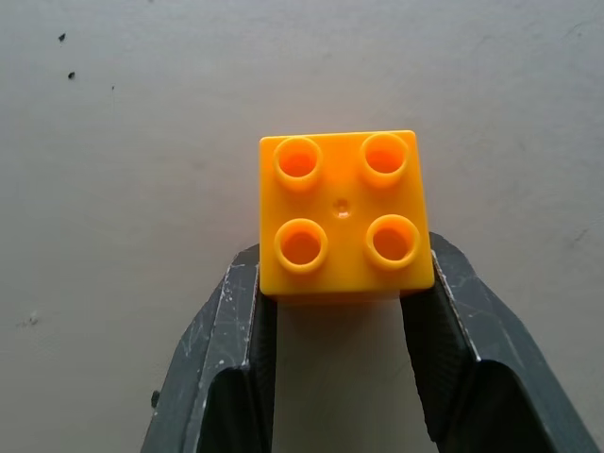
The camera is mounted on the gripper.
Check which of the spot at (127,336) and the yellow cube at (343,212) is farther from the camera. -> the spot at (127,336)
Camera-to-spot at (466,293) range? I need it in cm. -> 6.7 centimeters
The spot at (423,413) vs the spot at (92,277), which is nearer the lens? -> the spot at (423,413)
How far back from the lens is the spot at (583,303)? I need it in cm. -> 9.7 centimeters
Could you estimate how far the spot at (262,119) is from the camera? I need it in cm. -> 11.3 centimeters
Give the depth of the spot at (344,295) relative to the camera. I need it in cm. -> 8.2 centimeters
